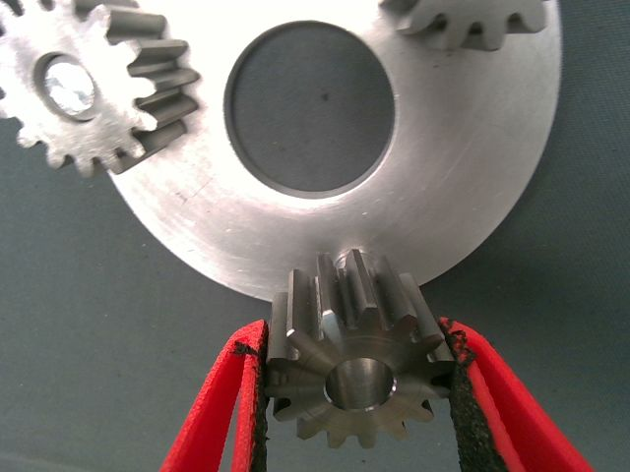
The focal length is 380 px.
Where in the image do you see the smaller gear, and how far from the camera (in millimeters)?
(357, 379), 85 millimeters

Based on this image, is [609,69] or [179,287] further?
[179,287]

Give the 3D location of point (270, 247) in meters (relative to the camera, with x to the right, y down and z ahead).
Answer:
(-0.018, 0.006, 0.137)

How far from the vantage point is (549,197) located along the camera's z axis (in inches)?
5.08

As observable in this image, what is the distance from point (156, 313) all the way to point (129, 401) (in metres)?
0.064

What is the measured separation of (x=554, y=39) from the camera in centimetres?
10.4

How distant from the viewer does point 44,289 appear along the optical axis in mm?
164

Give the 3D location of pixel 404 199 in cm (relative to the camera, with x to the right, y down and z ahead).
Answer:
(2.8, -1.1, 12.7)

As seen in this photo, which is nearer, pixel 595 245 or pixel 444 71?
pixel 444 71

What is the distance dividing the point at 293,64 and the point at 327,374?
0.294 ft

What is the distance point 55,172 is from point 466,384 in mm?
152

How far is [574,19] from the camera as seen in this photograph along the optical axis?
10.6 cm

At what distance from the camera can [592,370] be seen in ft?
0.532

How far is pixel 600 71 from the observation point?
0.111 m

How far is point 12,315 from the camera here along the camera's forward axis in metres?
0.172

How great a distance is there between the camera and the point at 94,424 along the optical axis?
20.3cm

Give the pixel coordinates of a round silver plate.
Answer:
(472, 212)

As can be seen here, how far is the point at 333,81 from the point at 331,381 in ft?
0.284

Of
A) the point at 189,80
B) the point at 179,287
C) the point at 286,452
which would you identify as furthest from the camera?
the point at 286,452
